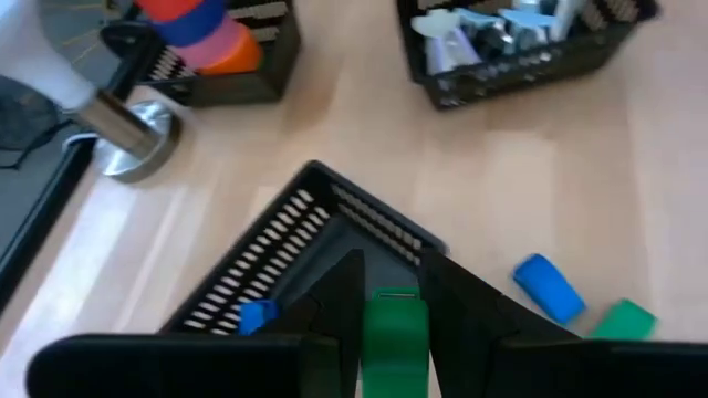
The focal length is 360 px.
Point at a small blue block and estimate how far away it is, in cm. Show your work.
Location: (539, 278)
Endpoints: (536, 302), (562, 277)
Apparent size = sqrt((562 - 536)^2 + (302 - 277)^2) = 36 px
Physical size: about 2.0 cm
Depth = focal length * physical size / apparent size = 360 * 2.0 / 36 = 20.0 cm
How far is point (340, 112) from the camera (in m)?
0.332
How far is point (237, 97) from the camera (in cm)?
36.1
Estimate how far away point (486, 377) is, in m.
0.060
